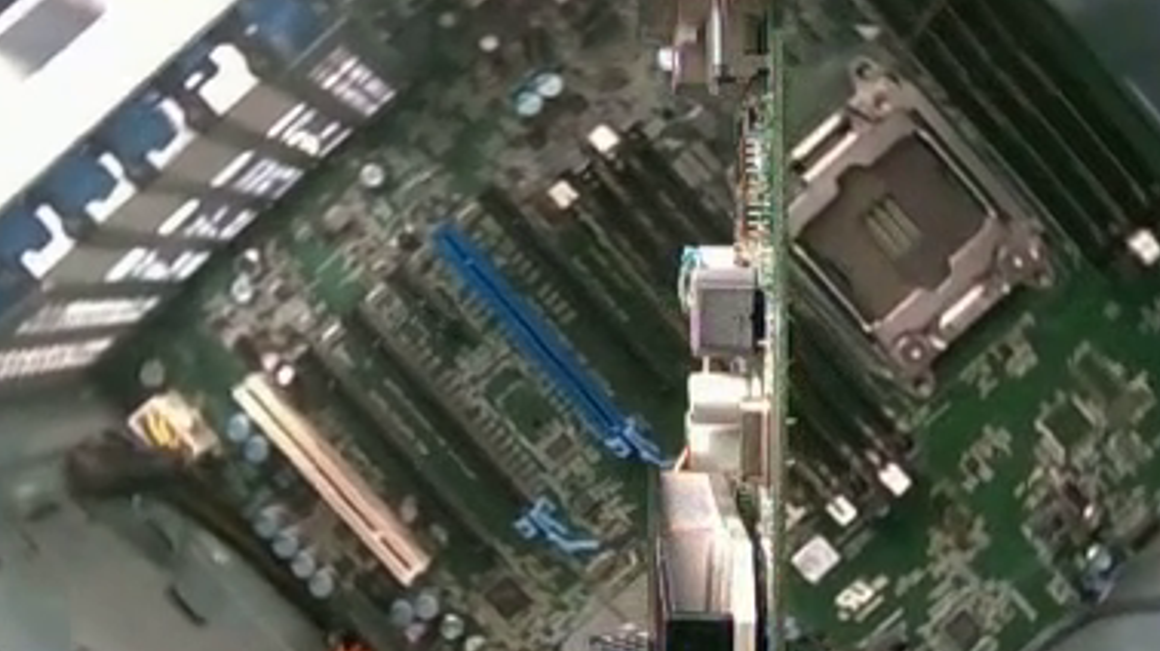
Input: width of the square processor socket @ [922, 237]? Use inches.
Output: 3.3 inches
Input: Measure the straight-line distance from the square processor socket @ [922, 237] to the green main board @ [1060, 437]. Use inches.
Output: 3.3 inches
